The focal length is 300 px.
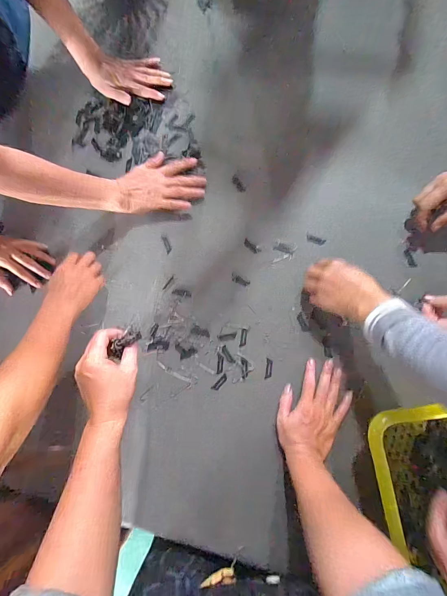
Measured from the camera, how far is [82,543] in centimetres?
29.9

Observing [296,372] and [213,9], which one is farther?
[213,9]

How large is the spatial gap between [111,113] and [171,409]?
592mm

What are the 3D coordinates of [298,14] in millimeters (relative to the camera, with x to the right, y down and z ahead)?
(149, -565, 601)

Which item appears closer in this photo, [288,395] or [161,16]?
[288,395]

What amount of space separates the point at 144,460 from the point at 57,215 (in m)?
0.485

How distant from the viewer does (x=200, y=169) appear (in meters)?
0.567

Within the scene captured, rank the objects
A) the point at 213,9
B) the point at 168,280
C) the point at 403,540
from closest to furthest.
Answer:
the point at 403,540, the point at 168,280, the point at 213,9

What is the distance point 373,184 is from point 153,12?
59.3 centimetres

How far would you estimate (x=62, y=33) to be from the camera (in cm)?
56.0

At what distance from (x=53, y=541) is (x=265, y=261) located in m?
0.460

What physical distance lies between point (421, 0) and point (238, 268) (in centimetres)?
63.5

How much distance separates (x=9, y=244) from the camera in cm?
56.5

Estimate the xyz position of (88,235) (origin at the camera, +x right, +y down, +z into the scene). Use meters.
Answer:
(-0.262, -0.122, 0.585)

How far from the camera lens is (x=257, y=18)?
24.04 inches

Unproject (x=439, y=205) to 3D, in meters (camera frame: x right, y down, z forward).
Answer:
(0.329, -0.141, 0.458)

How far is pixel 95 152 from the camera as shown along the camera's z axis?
608 millimetres

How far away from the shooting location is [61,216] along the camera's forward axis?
59.1cm

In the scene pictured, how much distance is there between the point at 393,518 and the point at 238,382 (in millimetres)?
275

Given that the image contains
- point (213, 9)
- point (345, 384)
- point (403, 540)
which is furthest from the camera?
point (213, 9)

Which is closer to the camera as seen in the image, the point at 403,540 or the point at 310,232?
the point at 403,540

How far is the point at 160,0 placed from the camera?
64.3cm

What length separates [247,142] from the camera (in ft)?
1.857
